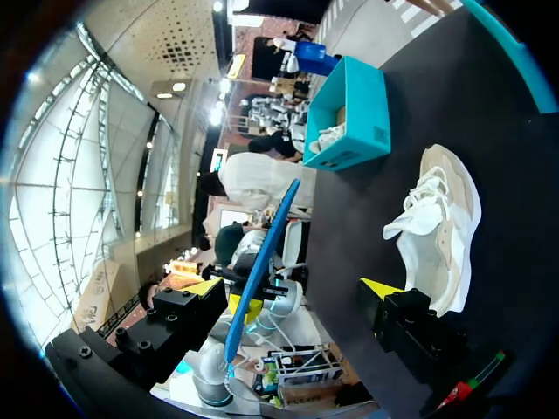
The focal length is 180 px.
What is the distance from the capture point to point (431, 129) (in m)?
0.269

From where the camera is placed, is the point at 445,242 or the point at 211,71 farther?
the point at 211,71

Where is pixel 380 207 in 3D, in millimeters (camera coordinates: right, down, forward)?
(233, -20, 445)

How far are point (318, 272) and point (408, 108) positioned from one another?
728 mm

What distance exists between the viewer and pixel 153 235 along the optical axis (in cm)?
500.7

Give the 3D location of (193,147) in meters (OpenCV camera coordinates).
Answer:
(-3.612, -2.459, 5.763)

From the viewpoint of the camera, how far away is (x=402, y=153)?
368 millimetres

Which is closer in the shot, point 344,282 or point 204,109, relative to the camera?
point 344,282

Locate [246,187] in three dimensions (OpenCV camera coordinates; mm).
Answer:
(-312, -191, 1244)

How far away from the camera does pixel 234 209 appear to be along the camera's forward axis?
6.551 metres

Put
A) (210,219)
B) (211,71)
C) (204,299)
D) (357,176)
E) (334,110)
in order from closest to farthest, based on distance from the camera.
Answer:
(204,299) < (357,176) < (334,110) < (211,71) < (210,219)

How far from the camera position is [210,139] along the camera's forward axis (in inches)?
228.36

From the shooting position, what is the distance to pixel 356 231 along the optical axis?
546 mm

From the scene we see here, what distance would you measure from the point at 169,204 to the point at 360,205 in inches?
276.69

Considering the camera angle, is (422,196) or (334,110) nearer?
(422,196)

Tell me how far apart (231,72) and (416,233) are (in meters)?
6.700

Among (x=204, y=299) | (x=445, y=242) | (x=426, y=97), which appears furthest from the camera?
(x=426, y=97)

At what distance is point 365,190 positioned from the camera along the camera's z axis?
520 millimetres

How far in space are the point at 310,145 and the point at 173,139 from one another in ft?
21.917

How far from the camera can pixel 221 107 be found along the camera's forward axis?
5.299 meters

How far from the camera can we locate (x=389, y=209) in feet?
1.350

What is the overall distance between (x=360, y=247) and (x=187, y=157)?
6956mm

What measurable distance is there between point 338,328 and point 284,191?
0.997 metres
